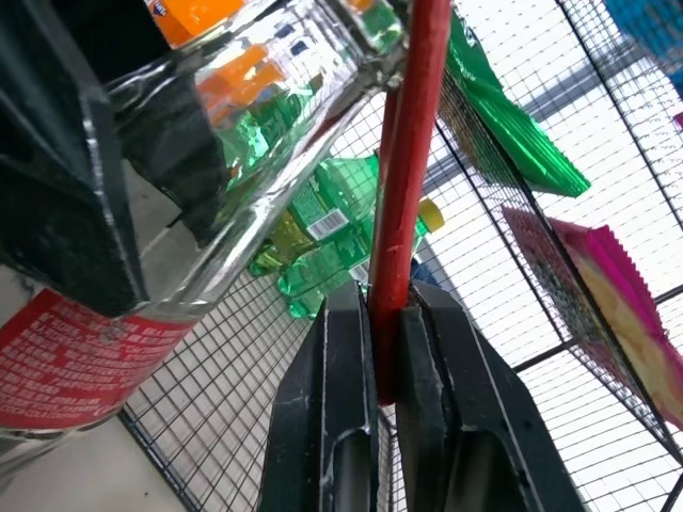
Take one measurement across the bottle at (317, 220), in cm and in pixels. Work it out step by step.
True size ≈ 12.8 cm
Edge pixels: (280, 269), (369, 155)
Size in the image = √((369 - 280)² + (269 - 155)²) = 145 px
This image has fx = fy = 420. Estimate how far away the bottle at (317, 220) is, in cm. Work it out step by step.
Distance from the camera = focal length · true size / size in the image = 420 · 12.8 / 145 = 37.1 cm
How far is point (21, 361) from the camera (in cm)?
8.9
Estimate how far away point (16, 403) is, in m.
0.093
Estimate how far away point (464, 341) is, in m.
0.071
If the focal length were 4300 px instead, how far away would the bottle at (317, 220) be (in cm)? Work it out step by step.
Distance from the camera = focal length · true size / size in the image = 4300 · 12.8 / 145 = 379.6 cm
